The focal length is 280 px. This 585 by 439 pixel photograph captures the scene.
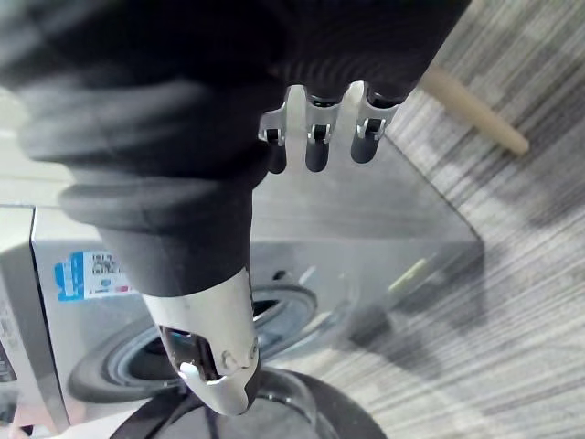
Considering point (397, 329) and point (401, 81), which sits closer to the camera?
point (401, 81)

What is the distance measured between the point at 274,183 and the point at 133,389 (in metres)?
0.42

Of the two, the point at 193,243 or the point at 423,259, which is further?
the point at 423,259

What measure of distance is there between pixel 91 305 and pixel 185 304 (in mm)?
242

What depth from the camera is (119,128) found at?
0.04 m

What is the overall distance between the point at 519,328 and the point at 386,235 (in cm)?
33.3

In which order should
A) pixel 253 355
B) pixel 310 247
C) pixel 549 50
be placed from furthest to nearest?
1. pixel 549 50
2. pixel 310 247
3. pixel 253 355

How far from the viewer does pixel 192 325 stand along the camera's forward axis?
0.06 meters

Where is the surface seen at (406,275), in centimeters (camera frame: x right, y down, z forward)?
(24.8, 9.4, 56.4)

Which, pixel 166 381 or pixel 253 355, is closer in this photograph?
pixel 253 355

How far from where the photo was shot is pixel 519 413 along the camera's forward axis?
490 mm

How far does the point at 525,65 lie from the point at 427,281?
449 mm

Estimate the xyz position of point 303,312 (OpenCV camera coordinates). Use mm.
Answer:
(34, 149, 499)

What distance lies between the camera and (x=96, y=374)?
35.2 cm

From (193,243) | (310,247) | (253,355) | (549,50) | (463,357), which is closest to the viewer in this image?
(193,243)

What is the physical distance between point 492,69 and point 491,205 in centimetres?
25.9

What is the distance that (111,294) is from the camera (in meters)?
0.24

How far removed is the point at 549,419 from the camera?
0.45m

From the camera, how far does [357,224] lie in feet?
1.28

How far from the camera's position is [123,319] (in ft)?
0.93

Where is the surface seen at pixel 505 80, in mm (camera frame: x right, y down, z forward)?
(407, -276, 503)

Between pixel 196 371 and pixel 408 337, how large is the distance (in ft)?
2.37

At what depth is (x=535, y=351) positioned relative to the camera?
47.3cm
